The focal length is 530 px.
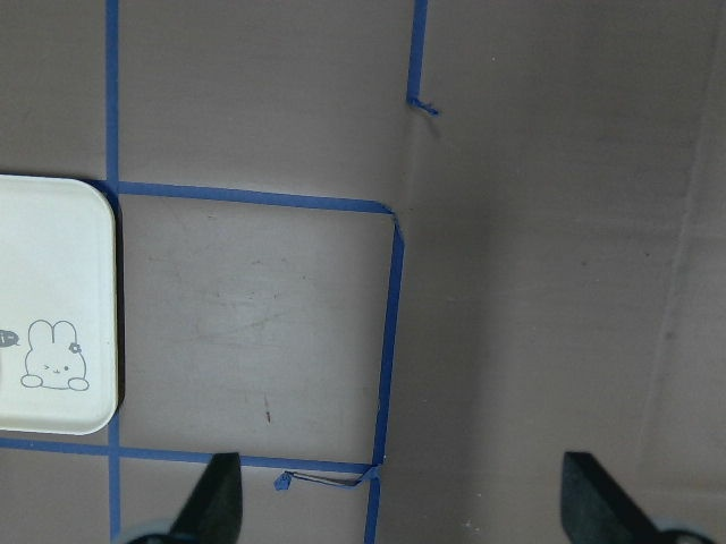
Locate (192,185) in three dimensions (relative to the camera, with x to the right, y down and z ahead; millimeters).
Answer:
(-144, -74, 437)

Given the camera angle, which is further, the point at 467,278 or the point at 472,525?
the point at 472,525

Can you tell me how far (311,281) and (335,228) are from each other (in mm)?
50

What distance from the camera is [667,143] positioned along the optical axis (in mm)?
432

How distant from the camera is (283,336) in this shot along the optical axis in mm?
461

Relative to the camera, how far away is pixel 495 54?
41.8 centimetres

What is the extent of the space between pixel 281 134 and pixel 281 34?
0.076 meters

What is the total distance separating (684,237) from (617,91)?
0.137 m

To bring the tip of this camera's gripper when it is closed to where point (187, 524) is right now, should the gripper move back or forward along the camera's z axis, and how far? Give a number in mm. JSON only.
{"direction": "back", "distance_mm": 50}

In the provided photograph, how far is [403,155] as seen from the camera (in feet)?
1.419

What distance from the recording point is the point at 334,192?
17.24 inches

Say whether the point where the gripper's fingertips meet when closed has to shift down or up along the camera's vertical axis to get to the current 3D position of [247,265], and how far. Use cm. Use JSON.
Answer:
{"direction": "up", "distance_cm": 6.5}

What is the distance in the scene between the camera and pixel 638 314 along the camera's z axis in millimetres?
459

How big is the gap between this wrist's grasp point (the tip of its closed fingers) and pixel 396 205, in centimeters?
30.3

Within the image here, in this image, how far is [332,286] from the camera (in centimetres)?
45.3

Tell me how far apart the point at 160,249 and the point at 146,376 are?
11.6 centimetres

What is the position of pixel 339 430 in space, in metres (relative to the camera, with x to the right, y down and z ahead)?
(-0.024, 0.142, 0.478)

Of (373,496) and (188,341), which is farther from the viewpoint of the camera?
(373,496)

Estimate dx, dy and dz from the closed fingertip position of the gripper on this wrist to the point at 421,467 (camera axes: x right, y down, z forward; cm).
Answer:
(3.9, 12.1, 32.5)

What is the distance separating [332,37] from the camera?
1.363 ft

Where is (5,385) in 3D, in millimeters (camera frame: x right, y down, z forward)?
(-320, 99, 465)

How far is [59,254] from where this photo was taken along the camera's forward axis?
44.4 cm

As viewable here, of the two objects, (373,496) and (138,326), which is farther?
(373,496)

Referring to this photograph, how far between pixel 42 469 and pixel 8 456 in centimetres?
3.3
